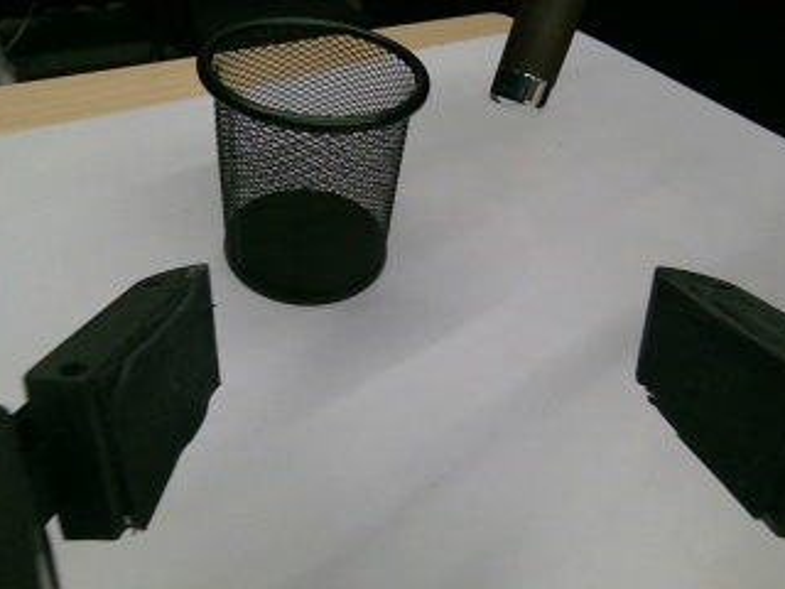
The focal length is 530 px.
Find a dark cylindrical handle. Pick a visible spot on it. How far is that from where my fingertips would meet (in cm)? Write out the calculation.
Where the fingertips would meet: at (443, 325), depth ~ 11.2 cm
Dark cylindrical handle: at (548, 40), depth ~ 15.4 cm
Forward = object depth - fingertip depth = 15.4 - 11.2 = 4.2 cm
Right of the fingertips ~ 3.5 cm
Down from the fingertips ~ -8.0 cm
Distance = sqrt(forward**2 + right**2 + down**2) = sqrt(4.2**2 + 3.5**2 + (-8.0)**2) = 9.7 cm
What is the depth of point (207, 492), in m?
0.187
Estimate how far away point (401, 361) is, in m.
0.238
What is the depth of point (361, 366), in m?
0.233
